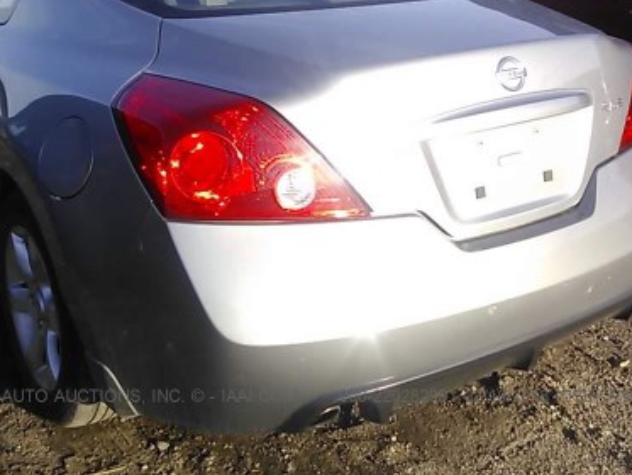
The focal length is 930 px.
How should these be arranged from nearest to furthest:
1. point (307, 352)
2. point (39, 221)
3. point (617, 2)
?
point (307, 352)
point (39, 221)
point (617, 2)

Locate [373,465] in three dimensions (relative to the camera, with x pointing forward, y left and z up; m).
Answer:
(2.68, -0.16, -0.65)

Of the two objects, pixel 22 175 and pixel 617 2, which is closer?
pixel 22 175

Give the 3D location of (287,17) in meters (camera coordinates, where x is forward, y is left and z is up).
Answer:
(2.45, 0.08, 0.58)

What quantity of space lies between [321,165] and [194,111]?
0.31 metres

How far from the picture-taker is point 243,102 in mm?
2053

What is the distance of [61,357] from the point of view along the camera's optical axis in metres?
2.63

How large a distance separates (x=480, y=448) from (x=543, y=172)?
2.95ft

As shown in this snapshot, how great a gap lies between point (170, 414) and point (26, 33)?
1.24m

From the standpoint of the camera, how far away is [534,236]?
2.26 m

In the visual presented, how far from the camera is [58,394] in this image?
2.71 m

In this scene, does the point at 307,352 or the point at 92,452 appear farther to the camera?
the point at 92,452

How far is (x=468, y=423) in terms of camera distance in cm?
287

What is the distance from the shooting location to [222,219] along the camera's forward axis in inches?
80.2

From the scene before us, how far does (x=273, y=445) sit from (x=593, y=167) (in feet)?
3.99

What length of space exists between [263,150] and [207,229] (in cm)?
21

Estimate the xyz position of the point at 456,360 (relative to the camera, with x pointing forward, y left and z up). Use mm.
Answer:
(2221, -333, -290)

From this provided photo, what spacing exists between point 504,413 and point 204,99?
4.81 feet

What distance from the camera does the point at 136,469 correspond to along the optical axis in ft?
8.75

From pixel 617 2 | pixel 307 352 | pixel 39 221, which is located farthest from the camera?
pixel 617 2

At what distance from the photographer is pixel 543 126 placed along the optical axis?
7.55 feet

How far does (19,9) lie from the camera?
286 cm

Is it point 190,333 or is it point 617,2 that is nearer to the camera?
point 190,333
